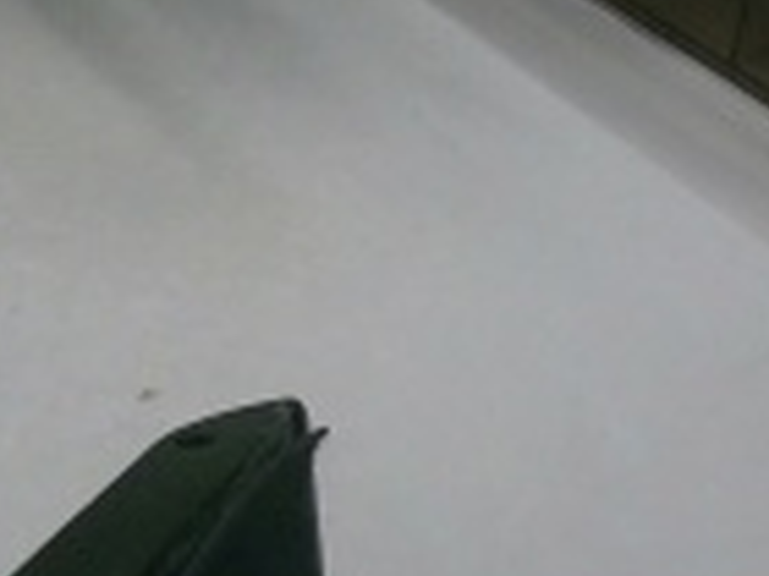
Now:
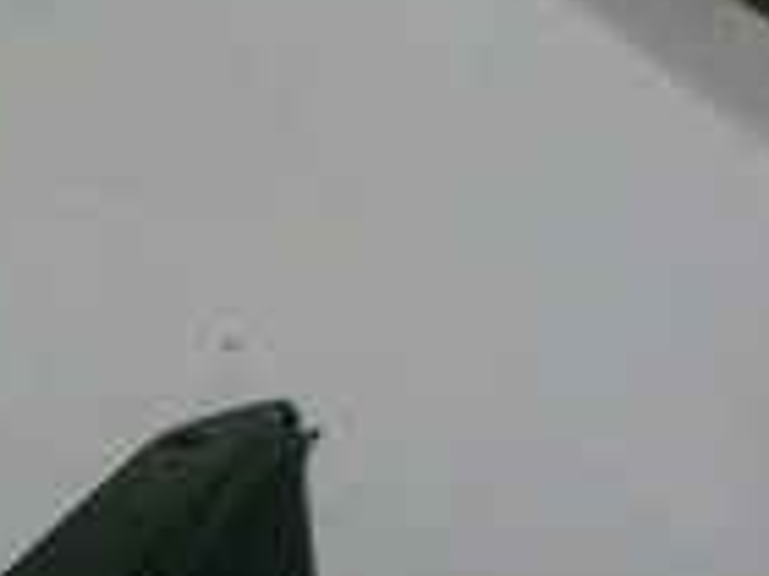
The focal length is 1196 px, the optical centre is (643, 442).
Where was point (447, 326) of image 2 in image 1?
[362, 367]
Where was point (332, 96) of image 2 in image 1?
[260, 157]
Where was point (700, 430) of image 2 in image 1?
[608, 455]
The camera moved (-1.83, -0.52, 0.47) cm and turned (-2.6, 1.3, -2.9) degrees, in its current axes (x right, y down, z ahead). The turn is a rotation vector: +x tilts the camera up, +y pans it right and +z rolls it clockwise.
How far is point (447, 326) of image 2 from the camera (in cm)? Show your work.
In image 1: (362, 367)
Lens distortion: small
With the camera's turn undone = (362, 367) rotated by (2.6, -1.3, 2.9) degrees = (338, 297)
Disparity in x = 338 − 447 = -109 px
Pixels from centre = 338 − 643 = -305 px
Depth = (focal length × move right − pixels from centre × move ahead) / disparity = (1196 × (-1.83) − (-305) × 0.47) / (-109) = (-2188.68 − (-143.35)) / (-109) = -2045.33 / (-109) = 18.8 cm
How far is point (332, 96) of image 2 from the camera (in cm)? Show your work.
In image 1: (260, 157)
Lens distortion: small
With the camera's turn undone = (260, 157) rotated by (2.6, -1.3, 2.9) degrees = (242, 76)
Disparity in x = 242 − 332 = -90 px
Pixels from centre = 242 − 643 = -401 px
Depth = (focal length × move right − pixels from centre × move ahead) / disparity = (1196 × (-1.83) − (-401) × 0.47) / (-90) = (-2188.68 − (-188.47)) / (-90) = -2000.21 / (-90) = 22.2 cm
